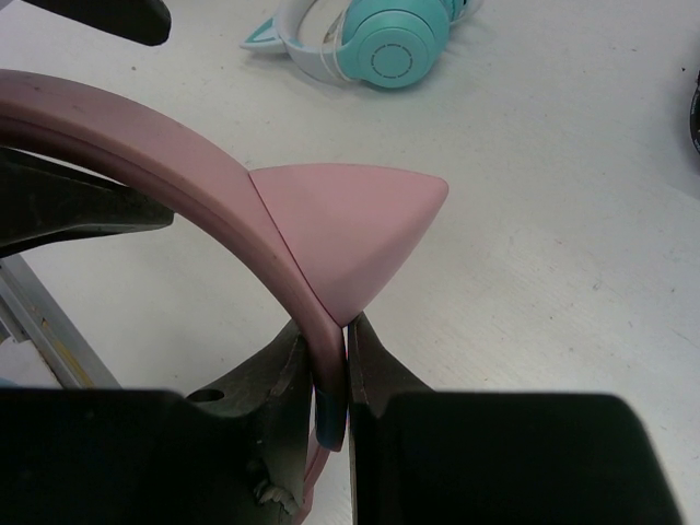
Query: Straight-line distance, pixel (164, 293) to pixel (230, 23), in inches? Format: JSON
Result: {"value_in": 11.9}
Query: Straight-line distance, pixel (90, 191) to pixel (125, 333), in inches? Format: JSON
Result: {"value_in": 11.8}
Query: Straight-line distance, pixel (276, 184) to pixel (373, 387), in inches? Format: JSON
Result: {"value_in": 2.1}
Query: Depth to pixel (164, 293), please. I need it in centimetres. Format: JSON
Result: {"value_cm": 35.3}
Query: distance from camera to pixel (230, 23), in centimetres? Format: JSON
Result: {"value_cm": 45.6}
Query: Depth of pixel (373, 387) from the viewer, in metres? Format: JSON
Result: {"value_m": 0.080}
